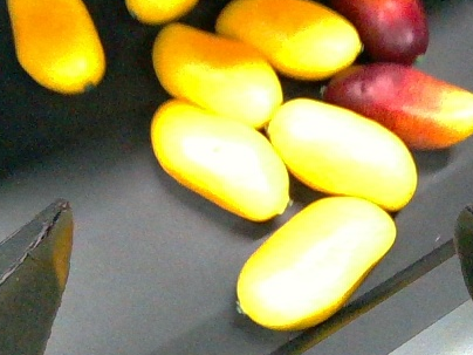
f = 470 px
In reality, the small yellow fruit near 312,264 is 0.062m wide.
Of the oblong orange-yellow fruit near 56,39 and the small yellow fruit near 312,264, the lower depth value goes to the small yellow fruit.
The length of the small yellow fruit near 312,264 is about 0.113m.
